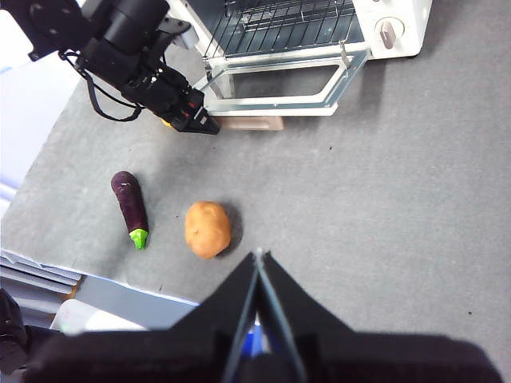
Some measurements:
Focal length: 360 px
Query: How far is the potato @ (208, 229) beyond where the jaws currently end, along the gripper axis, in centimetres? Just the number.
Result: 32.5
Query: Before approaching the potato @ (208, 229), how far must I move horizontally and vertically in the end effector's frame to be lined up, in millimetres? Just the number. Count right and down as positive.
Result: [-72, 156]
